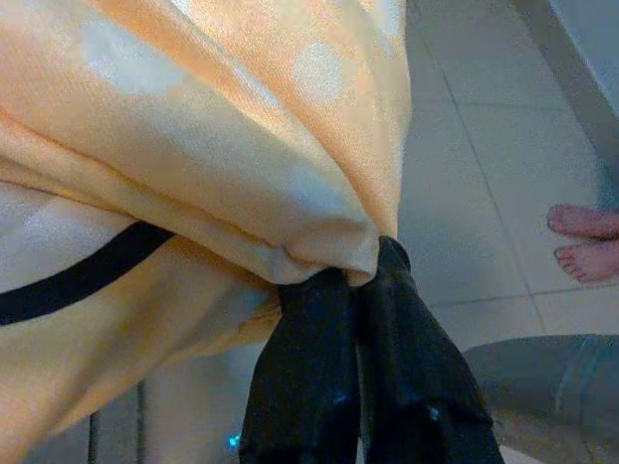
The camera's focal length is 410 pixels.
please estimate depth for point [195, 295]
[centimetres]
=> 8.5
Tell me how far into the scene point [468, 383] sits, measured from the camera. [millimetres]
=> 62
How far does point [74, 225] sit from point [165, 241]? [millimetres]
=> 16
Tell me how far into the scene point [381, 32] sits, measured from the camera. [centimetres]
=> 11.3
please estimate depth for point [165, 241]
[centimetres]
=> 8.1
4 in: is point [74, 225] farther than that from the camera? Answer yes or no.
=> no
